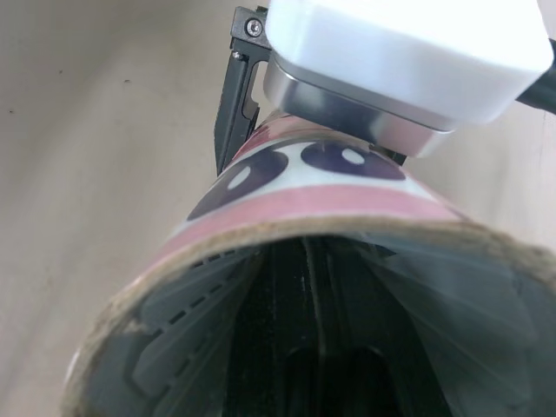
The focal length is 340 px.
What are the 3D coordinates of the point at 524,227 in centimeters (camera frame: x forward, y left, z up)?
(23.4, -17.0, -1.3)

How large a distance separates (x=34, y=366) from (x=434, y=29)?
7.43 inches

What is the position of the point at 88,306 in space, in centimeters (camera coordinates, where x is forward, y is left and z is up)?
(15.5, 8.9, -4.5)

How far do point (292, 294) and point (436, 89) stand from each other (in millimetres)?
46

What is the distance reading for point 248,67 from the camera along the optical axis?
0.118 meters

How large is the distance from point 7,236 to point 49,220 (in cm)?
1.8

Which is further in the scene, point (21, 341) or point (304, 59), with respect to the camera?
point (21, 341)

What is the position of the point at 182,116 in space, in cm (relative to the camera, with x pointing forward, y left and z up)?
(17.9, 5.1, 4.8)

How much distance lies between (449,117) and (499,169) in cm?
20.7

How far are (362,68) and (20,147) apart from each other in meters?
0.165

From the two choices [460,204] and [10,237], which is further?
[460,204]

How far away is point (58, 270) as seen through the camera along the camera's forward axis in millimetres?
153

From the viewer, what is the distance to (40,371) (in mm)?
147

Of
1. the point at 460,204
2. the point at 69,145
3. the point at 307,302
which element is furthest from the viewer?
the point at 460,204

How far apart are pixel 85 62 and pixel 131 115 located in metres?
0.034

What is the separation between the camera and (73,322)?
152mm

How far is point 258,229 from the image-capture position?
0.044m

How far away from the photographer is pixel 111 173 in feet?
0.542

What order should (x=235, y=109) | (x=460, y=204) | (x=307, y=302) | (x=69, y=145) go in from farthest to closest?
(x=460, y=204)
(x=69, y=145)
(x=235, y=109)
(x=307, y=302)

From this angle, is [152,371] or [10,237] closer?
[152,371]

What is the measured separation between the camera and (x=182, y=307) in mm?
62

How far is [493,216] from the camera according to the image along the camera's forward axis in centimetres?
22.8

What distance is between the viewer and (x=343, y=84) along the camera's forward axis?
67 mm
